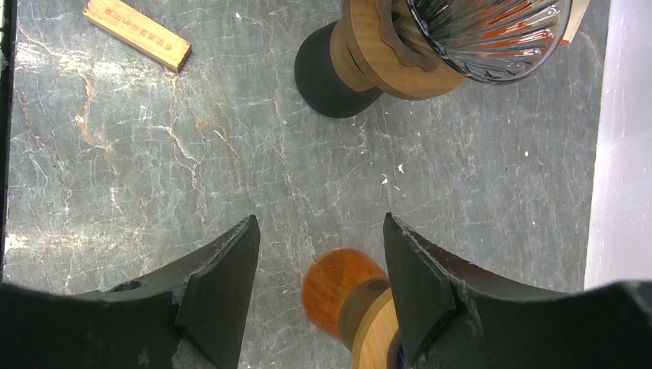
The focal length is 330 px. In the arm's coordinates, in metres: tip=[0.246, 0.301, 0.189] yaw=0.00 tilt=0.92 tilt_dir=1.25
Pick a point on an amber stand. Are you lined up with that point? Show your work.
Amber stand: at (347, 291)
Going straight down, the gripper lands at: (250, 197)
Offset right in the image: about 0.071 m
Offset up in the image: about -0.080 m
Image right, in the arm's axes = (cos(yaw), sin(yaw)) = (cos(0.00), sin(0.00)) = (1.000, 0.000)
Image up, in the arm's axes = (-sin(yaw), cos(yaw)) = (0.000, 1.000)
Move = offset right * image right + offset up * image up = 0.071 * (1.000, 0.000) + (-0.080) * (0.000, 1.000) = (0.071, -0.080) m
Target = tip + move = (0.246, 0.301) + (0.071, -0.080) = (0.317, 0.221) m
Length of the move = sqrt(0.071^2 + (-0.080)^2) = 0.107 m
Lined up (within 0.02 m)? 0.107 >= 0.02, so no
